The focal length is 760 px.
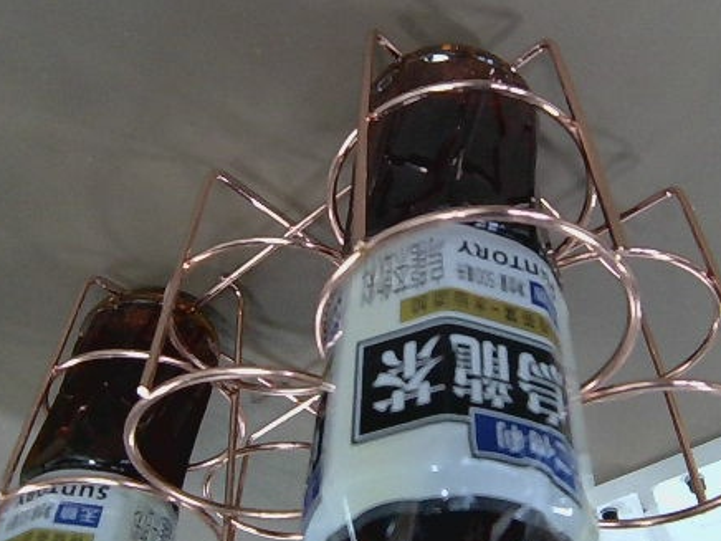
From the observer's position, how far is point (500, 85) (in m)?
0.232

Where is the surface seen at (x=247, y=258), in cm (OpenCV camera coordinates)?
(-5.1, -0.5, 34.6)

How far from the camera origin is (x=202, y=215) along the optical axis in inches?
12.94

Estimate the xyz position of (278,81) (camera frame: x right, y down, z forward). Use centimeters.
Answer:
(-3.0, -7.0, 28.4)

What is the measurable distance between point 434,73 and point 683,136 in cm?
12.6

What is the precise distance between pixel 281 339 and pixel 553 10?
20.4 centimetres

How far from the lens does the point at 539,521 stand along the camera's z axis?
0.146m

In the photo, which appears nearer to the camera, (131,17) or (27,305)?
(131,17)

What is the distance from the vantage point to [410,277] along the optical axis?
0.181 m

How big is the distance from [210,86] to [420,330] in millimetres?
157

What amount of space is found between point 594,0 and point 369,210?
0.122 meters

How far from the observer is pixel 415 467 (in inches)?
5.79

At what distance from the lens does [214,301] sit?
1.186ft

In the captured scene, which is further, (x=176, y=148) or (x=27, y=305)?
(x=27, y=305)

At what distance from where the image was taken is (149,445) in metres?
0.283

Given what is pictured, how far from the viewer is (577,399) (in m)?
0.178

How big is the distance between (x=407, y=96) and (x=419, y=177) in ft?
0.128

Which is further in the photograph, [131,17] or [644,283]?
[644,283]

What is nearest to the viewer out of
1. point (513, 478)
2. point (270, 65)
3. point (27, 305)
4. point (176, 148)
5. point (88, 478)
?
point (513, 478)

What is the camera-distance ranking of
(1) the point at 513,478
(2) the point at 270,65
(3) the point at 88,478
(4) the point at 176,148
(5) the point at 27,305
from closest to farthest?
(1) the point at 513,478 → (3) the point at 88,478 → (2) the point at 270,65 → (4) the point at 176,148 → (5) the point at 27,305

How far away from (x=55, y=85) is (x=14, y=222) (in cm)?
7.5

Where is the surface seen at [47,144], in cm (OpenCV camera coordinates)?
(-12.2, -4.9, 30.1)

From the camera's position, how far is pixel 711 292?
0.374m
